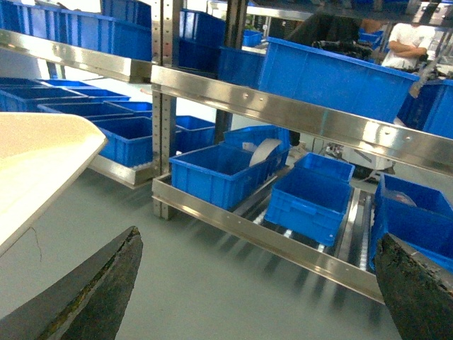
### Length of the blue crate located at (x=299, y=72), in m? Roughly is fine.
0.45

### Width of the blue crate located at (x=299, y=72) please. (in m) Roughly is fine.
0.16

